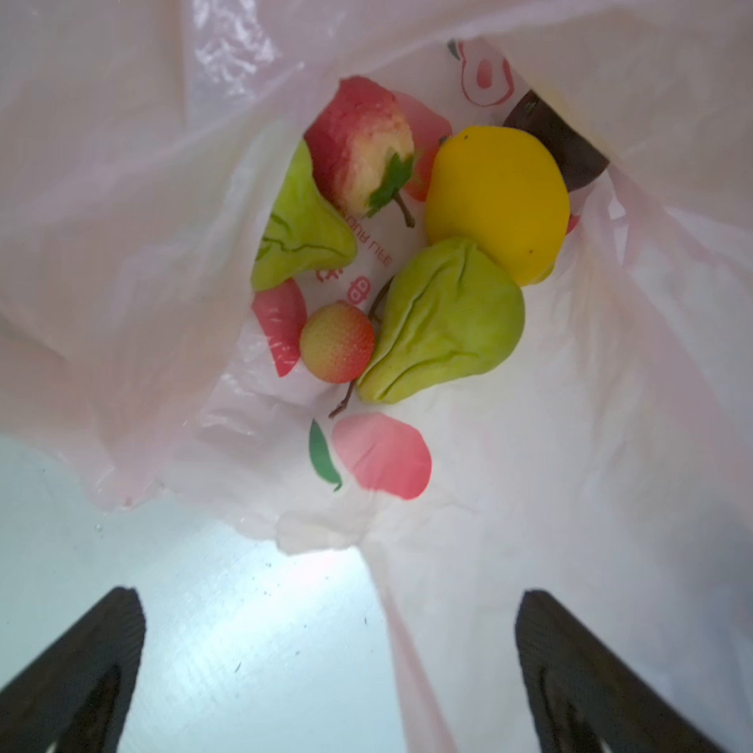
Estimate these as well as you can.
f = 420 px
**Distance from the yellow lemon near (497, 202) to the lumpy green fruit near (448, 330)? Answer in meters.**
I get 0.069 meters.

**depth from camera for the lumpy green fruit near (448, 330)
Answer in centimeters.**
About 20.0 centimeters.

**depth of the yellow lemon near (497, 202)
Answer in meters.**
The depth is 0.212 meters.

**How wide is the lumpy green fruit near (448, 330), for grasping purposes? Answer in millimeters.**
72 millimeters wide.

